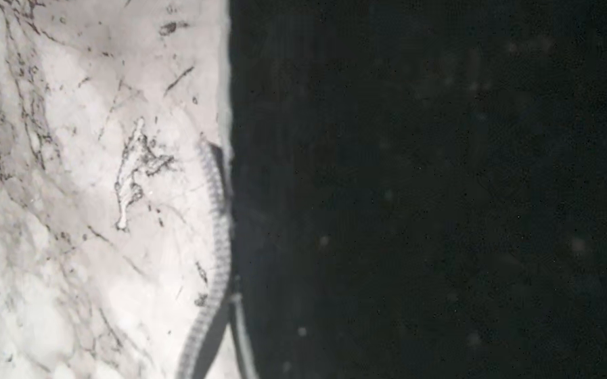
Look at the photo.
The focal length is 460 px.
The camera is separated from the spot at (x=34, y=202) by 5.9in.
The camera sees the spot at (x=97, y=29) at a depth of 5.7in.
As for the spot at (x=218, y=321) and the spot at (x=86, y=196), the farther away is the spot at (x=86, y=196).
The spot at (x=210, y=336) sits 3.6in from the camera.
The spot at (x=463, y=90) sits 3.1in from the camera.
